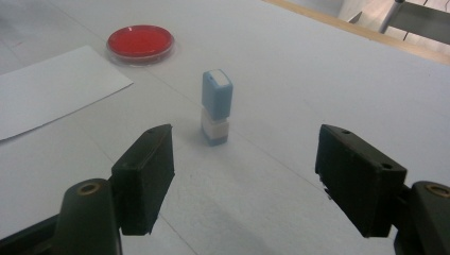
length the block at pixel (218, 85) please Around 35 mm long.
